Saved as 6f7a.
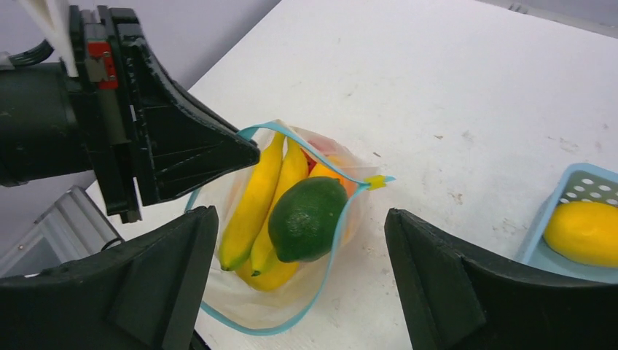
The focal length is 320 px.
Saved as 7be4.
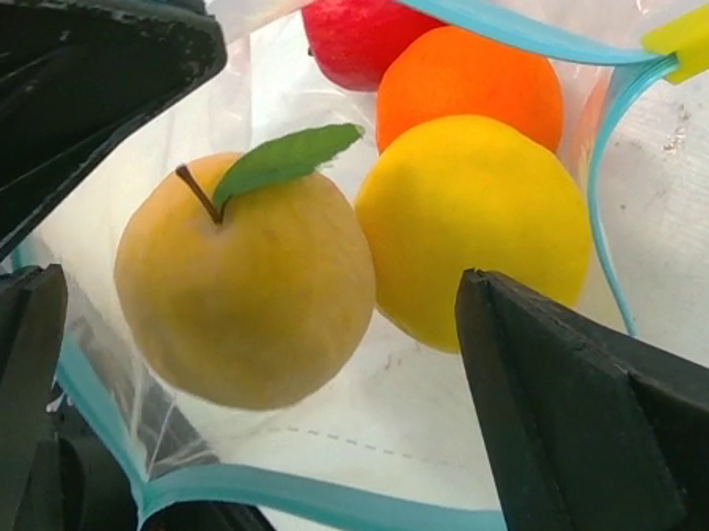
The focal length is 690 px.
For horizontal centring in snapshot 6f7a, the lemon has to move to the left.
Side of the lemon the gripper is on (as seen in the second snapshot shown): left
